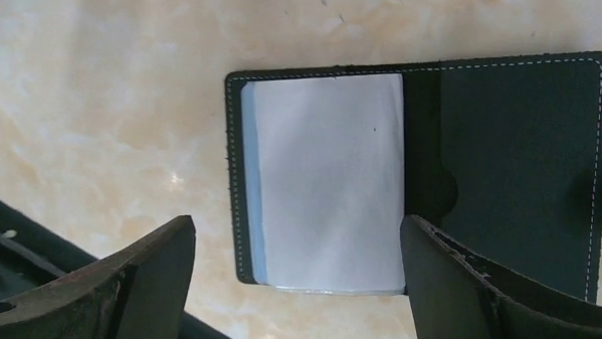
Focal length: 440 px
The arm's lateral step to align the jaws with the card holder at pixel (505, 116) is 7.9 centimetres right.
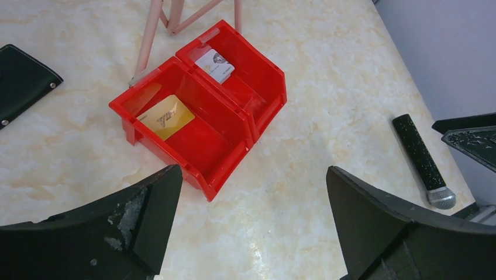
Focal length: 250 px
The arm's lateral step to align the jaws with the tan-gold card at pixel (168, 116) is 13.6 centimetres left.
